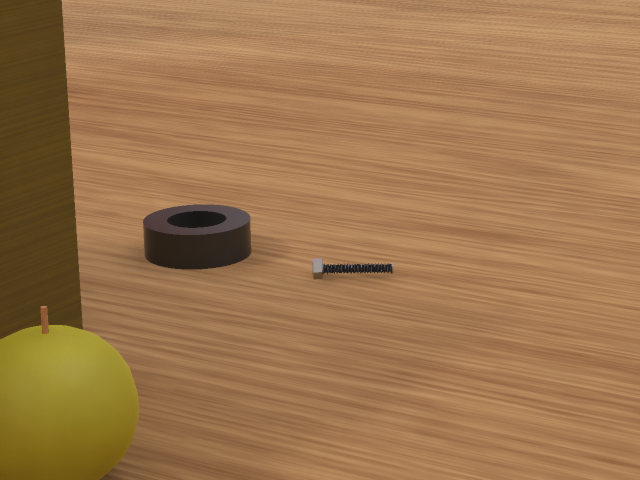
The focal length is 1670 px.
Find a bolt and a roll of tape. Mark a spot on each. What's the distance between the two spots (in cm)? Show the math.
Bolt: pixel (349, 268), depth ≈ 85.7 cm
Roll of tape: pixel (197, 236), depth ≈ 87.2 cm
Difference across the image ≈ 8.1 cm
Depth difference = 87.2 - 85.7 = 1.5 cm
Distance = sqrt(difference across the image^2 + depth difference^2) = sqrt(8.1^2 + 1.5^2) = 8.2 cm
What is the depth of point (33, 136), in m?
0.73
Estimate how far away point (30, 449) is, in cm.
59.5
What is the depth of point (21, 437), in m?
0.59
